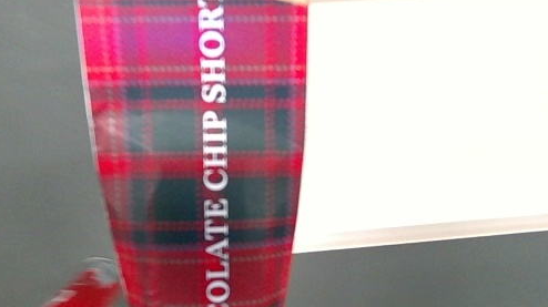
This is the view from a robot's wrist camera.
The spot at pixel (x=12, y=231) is 0.0 in above the table.
